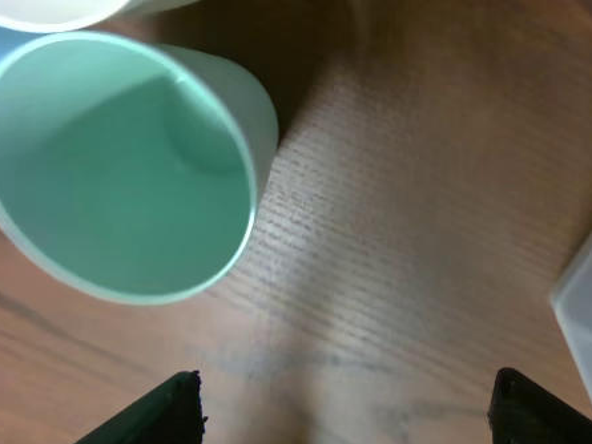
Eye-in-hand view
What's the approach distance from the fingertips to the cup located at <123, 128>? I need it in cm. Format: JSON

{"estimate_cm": 9.8}

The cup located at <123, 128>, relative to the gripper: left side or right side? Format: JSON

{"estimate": "left"}

